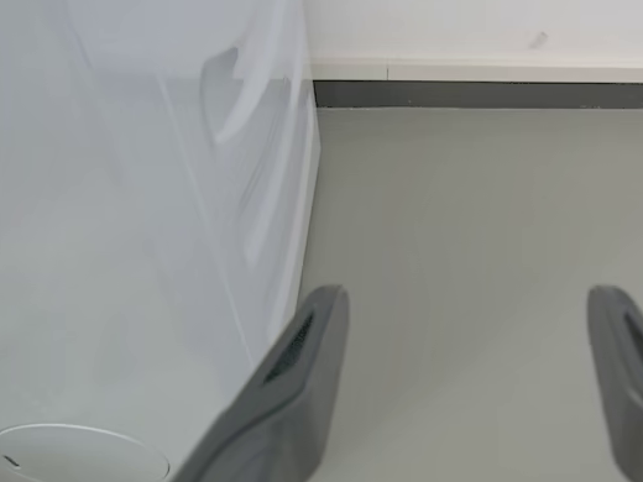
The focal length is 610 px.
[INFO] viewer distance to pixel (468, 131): 35.1 in
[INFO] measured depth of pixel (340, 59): 36.1 in
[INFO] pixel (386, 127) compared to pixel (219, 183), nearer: Pixel (219, 183)
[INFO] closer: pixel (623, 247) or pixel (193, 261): Pixel (193, 261)
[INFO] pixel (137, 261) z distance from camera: 12.5 in
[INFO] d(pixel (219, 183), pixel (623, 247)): 19.9 in
